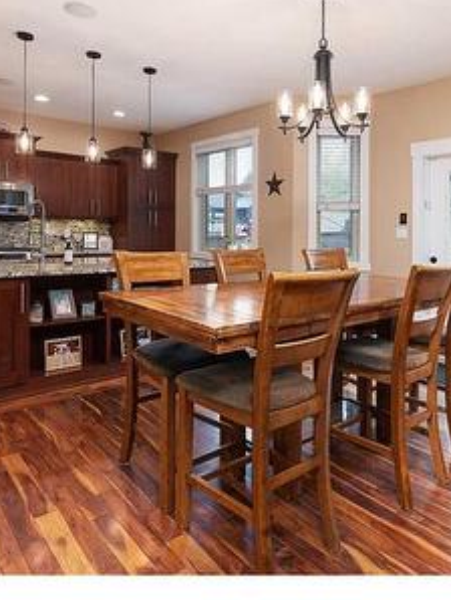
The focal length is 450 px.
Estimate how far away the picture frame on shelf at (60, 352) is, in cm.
332.0
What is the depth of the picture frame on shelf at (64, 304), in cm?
328.7
